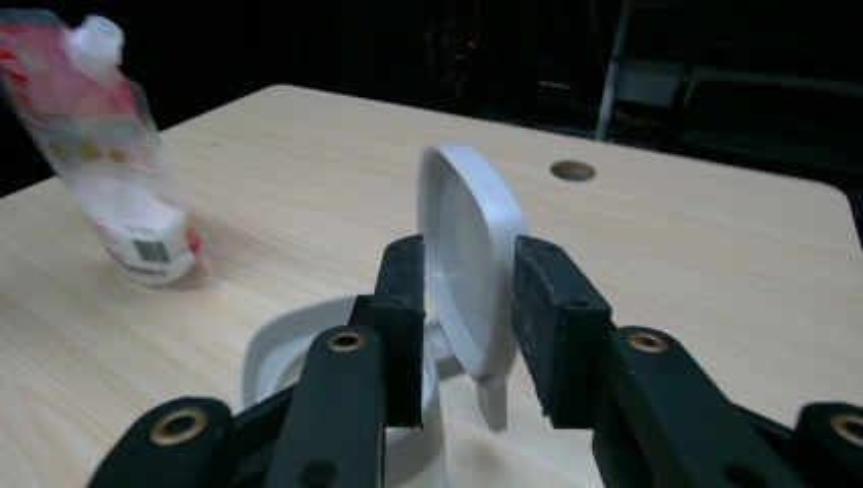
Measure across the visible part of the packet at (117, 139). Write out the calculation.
Actual span ≈ 7.7 cm
Endpoints: (52, 165), (154, 126)
Apparent span = √((154 - 52)² + (165 - 126)²) = 109 px
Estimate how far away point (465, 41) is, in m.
2.004
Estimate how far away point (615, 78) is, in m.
1.539
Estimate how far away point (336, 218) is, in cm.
43.8
